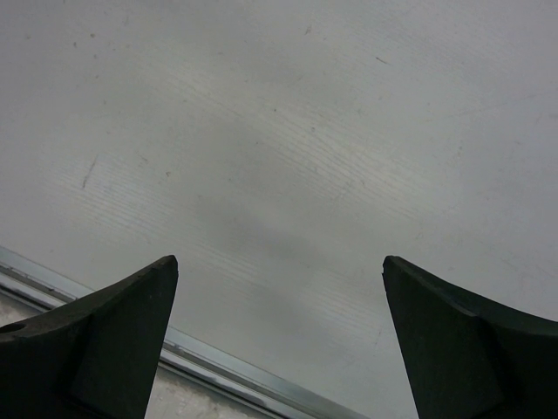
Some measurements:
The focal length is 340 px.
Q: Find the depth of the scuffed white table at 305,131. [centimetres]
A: 27.5cm
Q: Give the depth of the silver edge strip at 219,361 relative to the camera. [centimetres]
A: 29.0cm
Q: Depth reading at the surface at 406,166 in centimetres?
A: 27.8cm
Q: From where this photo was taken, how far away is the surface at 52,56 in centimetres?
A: 26.7cm
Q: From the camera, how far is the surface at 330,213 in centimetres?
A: 28.1cm
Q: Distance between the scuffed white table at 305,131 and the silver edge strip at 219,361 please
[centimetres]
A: 20.6cm
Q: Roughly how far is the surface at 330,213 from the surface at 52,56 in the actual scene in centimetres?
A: 25.2cm
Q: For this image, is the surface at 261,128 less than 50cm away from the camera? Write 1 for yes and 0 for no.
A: 1
